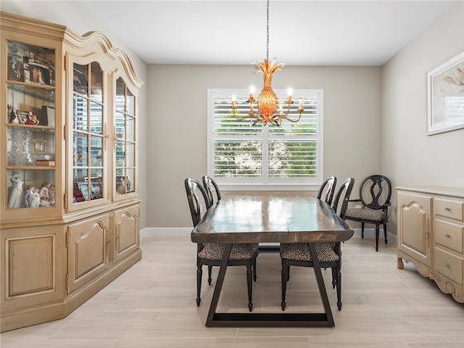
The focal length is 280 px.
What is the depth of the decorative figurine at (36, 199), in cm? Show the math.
Endpoints: (36, 188), (34, 207)
Physical size: about 13.4 cm
Apparent size = sqrt((36 - 34)^2 + (207 - 188)^2) = 19 px
Distance = focal length * physical size / apparent size = 280 * 13.4 / 19 = 197.5 cm
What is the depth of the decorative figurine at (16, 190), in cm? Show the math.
Endpoints: (17, 171), (14, 208)
Physical size: about 25.2 cm
Apparent size = sqrt((17 - 14)^2 + (208 - 171)^2) = 37 px
Distance = focal length * physical size / apparent size = 280 * 25.2 / 37 = 190.7 cm
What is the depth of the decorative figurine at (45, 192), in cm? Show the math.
Endpoints: (47, 182), (43, 200)
Physical size: about 13.7 cm
Apparent size = sqrt((47 - 43)^2 + (200 - 182)^2) = 18 px
Distance = focal length * physical size / apparent size = 280 * 13.7 / 18 = 213.1 cm
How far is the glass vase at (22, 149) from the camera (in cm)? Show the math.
Endpoints: (20, 129), (20, 166)
Physical size: about 25.7 cm
Apparent size = 166 - 129 = 37 px
Distance = focal length * physical size / apparent size = 280 * 25.7 / 37 = 194.5 cm
